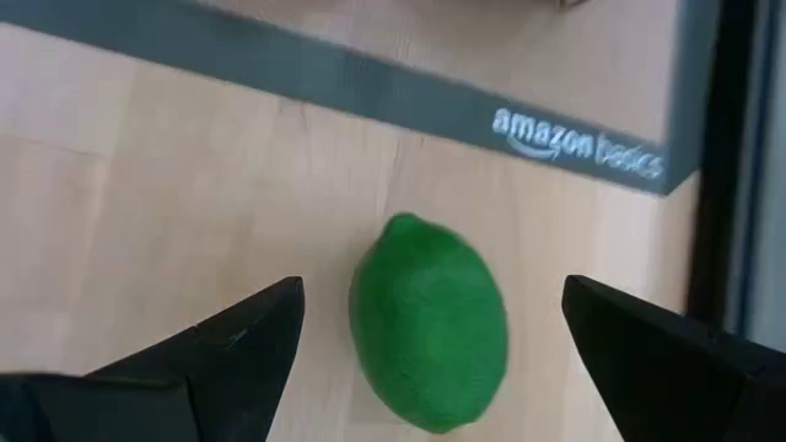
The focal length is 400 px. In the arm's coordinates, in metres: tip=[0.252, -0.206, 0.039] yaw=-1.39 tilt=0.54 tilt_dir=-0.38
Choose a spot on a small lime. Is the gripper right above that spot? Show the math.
Small lime: at (429, 322)
Going straight down, the gripper lands at: (431, 290)
Error right in the picture: about 0.000 m
Error up in the picture: about -0.008 m
Picture right, in the arm's axes = (cos(yaw), sin(yaw)) = (cos(-1.39), sin(-1.39)) = (0.180, -0.984)
Picture up, in the arm's axes = (-sin(yaw), cos(yaw)) = (0.984, 0.180)
Move = error right * picture right + error up * picture up = 0.000 * (0.180, -0.984) + (-0.008) * (0.984, 0.180) = (-0.008, -0.001) m
Goal = tip + move = (0.252, -0.206) + (-0.008, -0.001) = (0.244, -0.207) m
Length of the move = sqrt((-0.008)^2 + (-0.001)^2) = 0.008 m
Lined up (within 0.02 m)? 0.008 < 0.02, so yes
